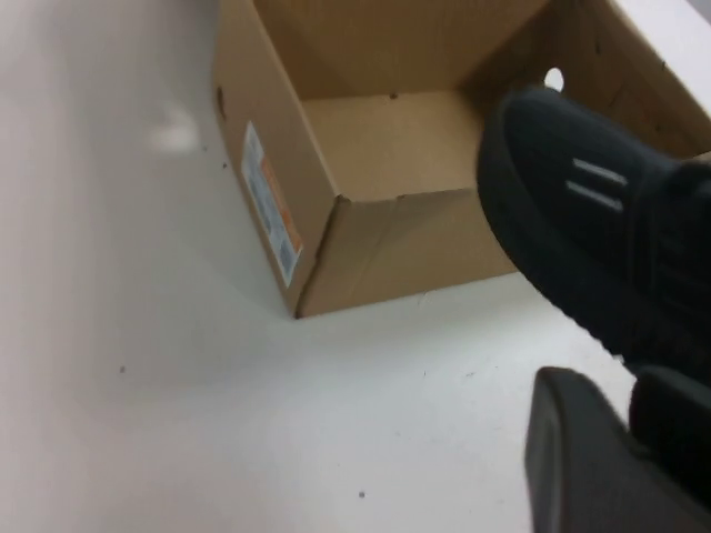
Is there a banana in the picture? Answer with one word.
No
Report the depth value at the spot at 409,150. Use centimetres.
around 57.2 centimeters
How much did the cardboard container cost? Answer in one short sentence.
The photo doesn't show how much it cost.
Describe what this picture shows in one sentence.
An open, empty-looking brown cardboard box with a label on its side sits on a pale, speckled surface, with dark gripper parts blurred at the right.
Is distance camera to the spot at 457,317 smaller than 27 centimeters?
no
